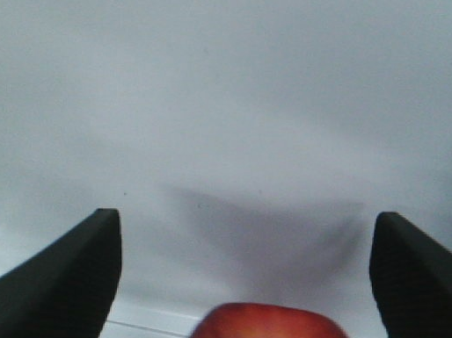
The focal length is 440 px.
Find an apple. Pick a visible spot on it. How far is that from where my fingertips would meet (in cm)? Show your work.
Where the fingertips would meet: pixel (249, 240), depth ≈ 12.0 cm
Apple: pixel (268, 333), depth ≈ 14.8 cm
Forward = object depth - fingertip depth = 14.8 - 12.0 = 2.8 cm
Right of the fingertips ≈ 0.6 cm
Down from the fingertips ≈ 3.8 cm
Total distance = √(forward² + right² + down²) = √(2.8² + 0.6² + 3.8²) = 4.8 cm
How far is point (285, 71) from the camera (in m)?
0.146
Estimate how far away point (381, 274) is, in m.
0.114
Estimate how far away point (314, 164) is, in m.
0.156
